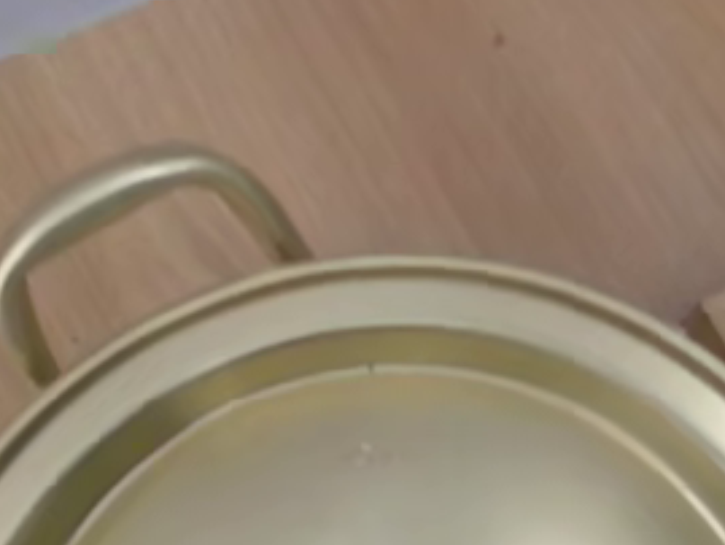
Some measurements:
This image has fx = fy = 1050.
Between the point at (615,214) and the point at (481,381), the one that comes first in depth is the point at (481,381).
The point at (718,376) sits 18.0 cm from the camera.
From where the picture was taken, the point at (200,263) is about 26.8 cm away.
